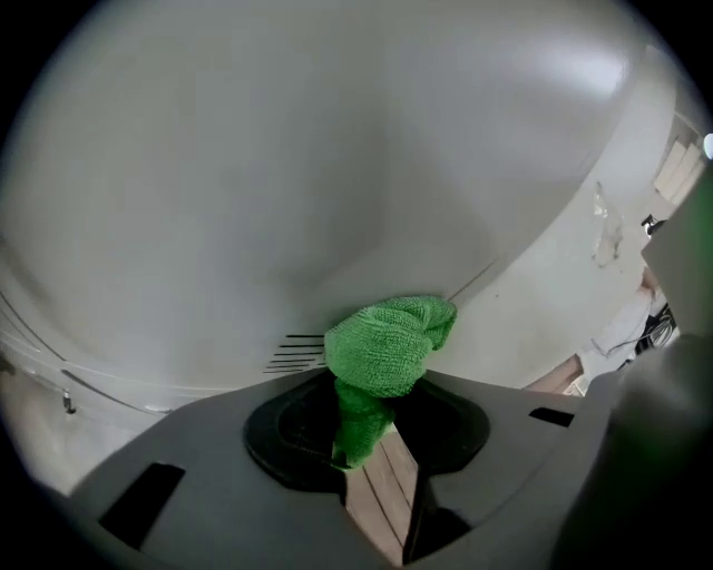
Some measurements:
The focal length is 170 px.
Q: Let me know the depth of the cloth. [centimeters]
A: I'd estimate 8 centimeters.
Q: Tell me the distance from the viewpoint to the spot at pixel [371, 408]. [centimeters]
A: 8 centimeters from the camera.
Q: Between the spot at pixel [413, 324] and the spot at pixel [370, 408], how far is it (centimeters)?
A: That's roughly 5 centimeters.
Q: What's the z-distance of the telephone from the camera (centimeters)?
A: The camera can't see the telephone from here.
